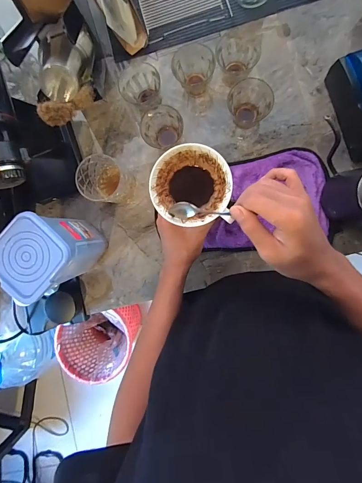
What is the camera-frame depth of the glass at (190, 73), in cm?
56.3
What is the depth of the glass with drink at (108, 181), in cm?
55.6
